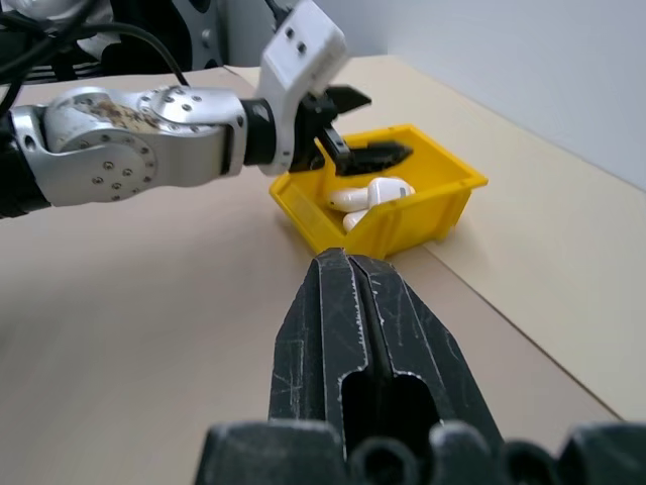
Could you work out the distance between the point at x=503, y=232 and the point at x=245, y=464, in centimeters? 46.3
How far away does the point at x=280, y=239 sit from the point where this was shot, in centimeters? 38.0
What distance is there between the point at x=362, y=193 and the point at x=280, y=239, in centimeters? 9.5
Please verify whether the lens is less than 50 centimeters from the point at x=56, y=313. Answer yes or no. yes
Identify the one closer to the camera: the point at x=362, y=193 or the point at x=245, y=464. point at x=245, y=464
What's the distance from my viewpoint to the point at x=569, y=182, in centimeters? 57.1
